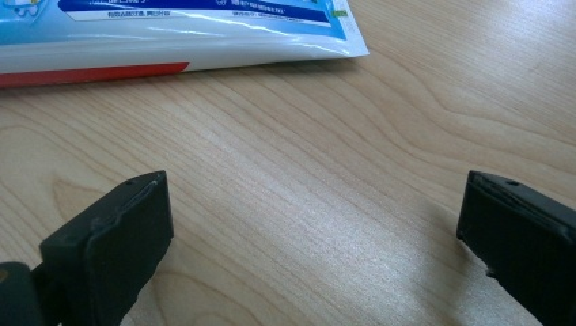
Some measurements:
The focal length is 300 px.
<question>How far is point 103,117 to the toothpaste tube at 170,34?
a. 0.5cm
b. 2.3cm
c. 1.1cm
d. 4.7cm</question>
<answer>d.</answer>
<question>How far is point 169,74 to point 197,159?
a. 9.7cm
b. 4.5cm</question>
<answer>b.</answer>
<question>How far is point 363,107 to point 545,82?
a. 8.3cm
b. 3.8cm
c. 1.7cm</question>
<answer>a.</answer>
